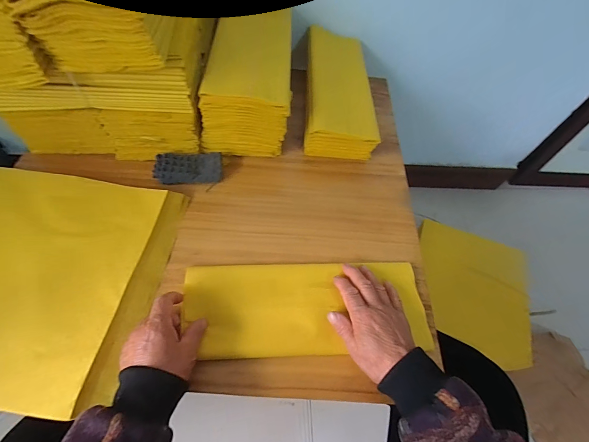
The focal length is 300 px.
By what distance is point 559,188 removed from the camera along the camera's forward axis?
116.3 centimetres

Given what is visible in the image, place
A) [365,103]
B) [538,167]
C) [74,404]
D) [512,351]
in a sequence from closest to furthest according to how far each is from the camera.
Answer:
[74,404], [365,103], [512,351], [538,167]

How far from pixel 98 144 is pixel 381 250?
0.498m

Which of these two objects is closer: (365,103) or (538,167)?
(365,103)

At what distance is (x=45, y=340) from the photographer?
342 millimetres

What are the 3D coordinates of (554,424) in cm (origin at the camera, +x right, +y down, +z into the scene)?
(63.7, 49.7, 72.7)

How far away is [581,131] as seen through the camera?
967mm

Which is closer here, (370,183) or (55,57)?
(55,57)

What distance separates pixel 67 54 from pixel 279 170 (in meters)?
0.324

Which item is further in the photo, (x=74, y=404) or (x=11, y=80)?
(x=11, y=80)

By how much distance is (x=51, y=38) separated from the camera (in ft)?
1.158

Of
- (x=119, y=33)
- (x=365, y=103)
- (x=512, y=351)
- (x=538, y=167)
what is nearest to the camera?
(x=119, y=33)

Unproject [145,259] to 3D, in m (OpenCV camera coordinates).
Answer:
(-0.206, 0.053, 0.409)

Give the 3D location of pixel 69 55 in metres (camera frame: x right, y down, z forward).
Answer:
(-0.280, -0.206, 0.370)

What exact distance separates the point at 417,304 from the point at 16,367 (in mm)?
481

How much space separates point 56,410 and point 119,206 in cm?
25.6

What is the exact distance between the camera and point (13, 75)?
36.9cm

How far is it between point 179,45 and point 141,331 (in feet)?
1.195

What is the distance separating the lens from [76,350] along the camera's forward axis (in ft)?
1.115

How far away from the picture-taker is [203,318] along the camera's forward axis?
373 millimetres

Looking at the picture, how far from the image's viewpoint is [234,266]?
1.366 feet

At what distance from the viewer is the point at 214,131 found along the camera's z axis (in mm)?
489

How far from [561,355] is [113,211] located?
1112 millimetres
